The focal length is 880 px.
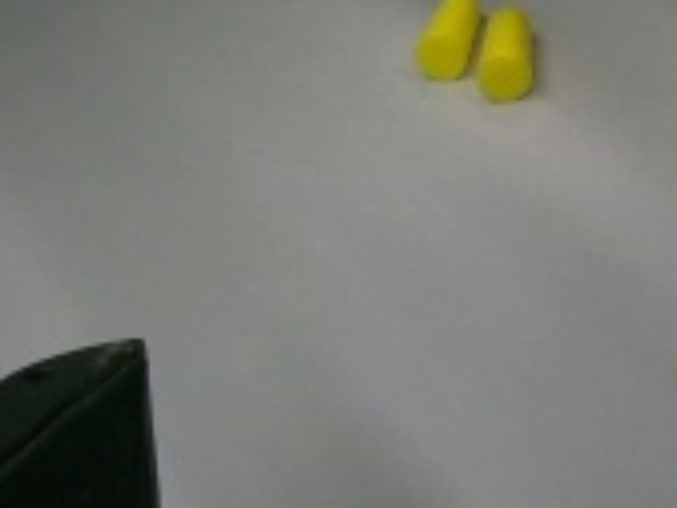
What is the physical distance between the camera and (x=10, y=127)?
0.24 metres

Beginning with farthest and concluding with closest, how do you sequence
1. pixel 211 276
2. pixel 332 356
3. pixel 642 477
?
pixel 211 276, pixel 332 356, pixel 642 477

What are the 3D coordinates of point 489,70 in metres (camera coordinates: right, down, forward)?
(0.035, -0.042, 0.199)

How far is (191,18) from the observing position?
25.6 centimetres

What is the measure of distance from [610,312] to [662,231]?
0.072 feet

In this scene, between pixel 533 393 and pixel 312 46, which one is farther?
pixel 312 46

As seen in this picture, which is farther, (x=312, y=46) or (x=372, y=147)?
(x=312, y=46)

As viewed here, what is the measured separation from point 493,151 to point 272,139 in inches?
2.13

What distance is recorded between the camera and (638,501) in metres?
0.13

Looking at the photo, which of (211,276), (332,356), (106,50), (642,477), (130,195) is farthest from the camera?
(106,50)

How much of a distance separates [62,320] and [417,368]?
3.10 inches

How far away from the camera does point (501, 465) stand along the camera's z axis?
14.5 cm

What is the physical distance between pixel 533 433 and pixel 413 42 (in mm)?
116

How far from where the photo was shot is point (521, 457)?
14.5cm

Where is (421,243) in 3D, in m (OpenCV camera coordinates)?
(0.018, -0.002, 0.182)

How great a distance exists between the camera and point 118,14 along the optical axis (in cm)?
26.7

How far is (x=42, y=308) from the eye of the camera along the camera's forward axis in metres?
0.20

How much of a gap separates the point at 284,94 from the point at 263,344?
0.07 m

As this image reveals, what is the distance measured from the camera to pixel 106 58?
10.00 inches

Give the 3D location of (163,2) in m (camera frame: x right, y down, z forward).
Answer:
(-0.048, -0.072, 0.266)

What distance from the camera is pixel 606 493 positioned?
137 millimetres

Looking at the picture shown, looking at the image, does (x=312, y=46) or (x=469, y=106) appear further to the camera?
(x=312, y=46)

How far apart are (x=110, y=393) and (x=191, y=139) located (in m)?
0.15
